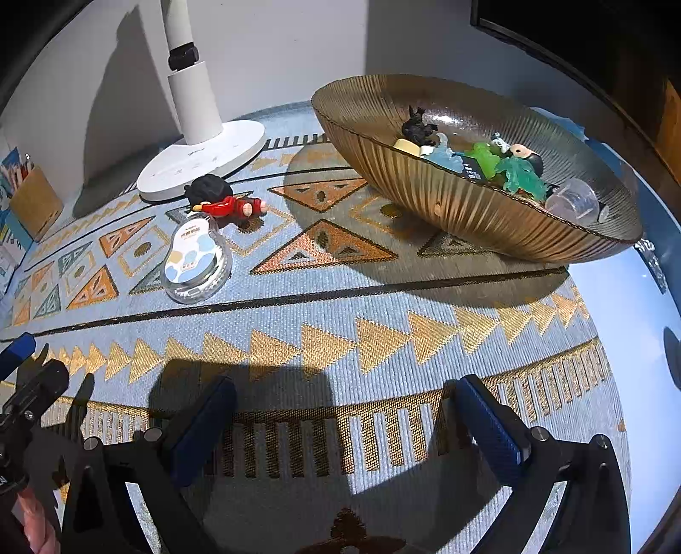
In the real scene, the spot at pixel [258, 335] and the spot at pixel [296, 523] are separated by 0.092 metres, point to point.
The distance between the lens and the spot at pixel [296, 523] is 0.079 metres.
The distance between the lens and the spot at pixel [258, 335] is 0.126 metres.
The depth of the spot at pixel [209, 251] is 0.136 metres.
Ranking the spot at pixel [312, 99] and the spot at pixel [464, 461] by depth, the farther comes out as the spot at pixel [312, 99].
